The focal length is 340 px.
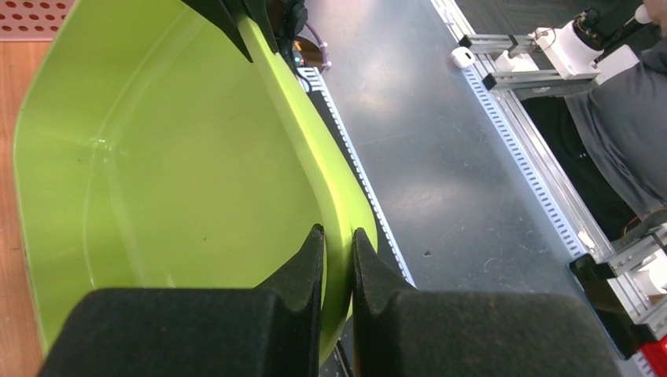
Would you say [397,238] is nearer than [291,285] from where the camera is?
No

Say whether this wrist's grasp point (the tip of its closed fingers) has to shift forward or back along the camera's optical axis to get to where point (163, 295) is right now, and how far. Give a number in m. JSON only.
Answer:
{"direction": "back", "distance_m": 0.115}

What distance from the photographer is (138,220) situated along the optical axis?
0.27 meters

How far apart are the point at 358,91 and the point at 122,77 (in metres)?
0.36

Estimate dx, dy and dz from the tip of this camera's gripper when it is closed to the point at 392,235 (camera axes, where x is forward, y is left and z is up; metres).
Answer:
(0.316, -0.073, -0.041)

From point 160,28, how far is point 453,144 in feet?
1.54

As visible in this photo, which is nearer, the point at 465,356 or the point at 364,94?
the point at 465,356

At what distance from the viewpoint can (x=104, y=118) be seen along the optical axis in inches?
11.29

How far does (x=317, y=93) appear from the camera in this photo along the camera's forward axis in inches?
20.35

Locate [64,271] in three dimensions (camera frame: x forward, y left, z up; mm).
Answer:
(256, 210, -61)

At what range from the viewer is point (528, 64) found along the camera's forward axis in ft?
2.49

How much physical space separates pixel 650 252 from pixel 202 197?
2.544ft

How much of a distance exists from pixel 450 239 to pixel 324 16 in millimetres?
432

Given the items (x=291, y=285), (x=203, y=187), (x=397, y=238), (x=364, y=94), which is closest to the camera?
(x=291, y=285)

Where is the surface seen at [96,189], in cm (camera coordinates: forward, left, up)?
(28.4, 20.6, 0.2)

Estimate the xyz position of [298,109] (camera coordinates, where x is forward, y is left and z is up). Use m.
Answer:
(0.142, 0.017, 0.035)

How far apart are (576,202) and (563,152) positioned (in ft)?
0.42

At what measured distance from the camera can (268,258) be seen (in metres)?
0.20

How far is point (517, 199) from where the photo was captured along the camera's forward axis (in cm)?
58.5

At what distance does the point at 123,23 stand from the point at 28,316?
272 mm

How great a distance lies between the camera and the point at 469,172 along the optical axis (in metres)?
0.57

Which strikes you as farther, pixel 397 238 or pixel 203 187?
pixel 397 238

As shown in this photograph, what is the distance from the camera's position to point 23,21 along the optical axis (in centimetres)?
40.3

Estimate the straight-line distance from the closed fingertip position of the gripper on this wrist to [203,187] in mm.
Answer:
129

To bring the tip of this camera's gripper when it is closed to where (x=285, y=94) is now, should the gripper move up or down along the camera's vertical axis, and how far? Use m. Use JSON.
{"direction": "up", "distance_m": 0.060}

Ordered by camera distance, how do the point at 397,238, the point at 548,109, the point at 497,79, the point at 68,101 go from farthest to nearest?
the point at 548,109 > the point at 497,79 > the point at 397,238 > the point at 68,101

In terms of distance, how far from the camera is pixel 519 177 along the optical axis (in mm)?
607
